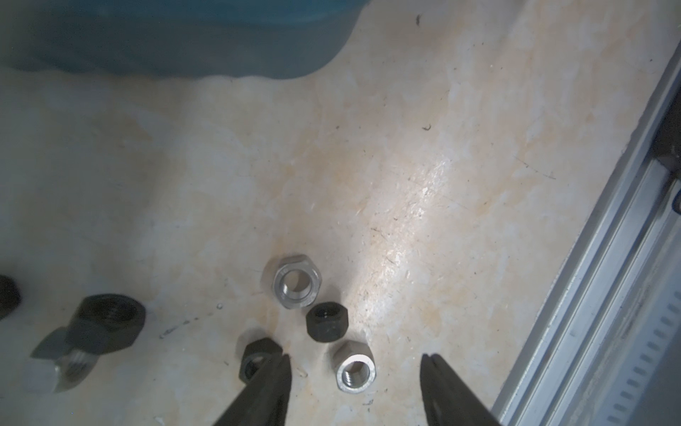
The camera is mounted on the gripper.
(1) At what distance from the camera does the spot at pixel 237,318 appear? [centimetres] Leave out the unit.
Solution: 12.7
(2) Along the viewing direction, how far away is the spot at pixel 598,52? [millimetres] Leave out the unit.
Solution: 150
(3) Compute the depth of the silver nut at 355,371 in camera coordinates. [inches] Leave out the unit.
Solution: 5.5
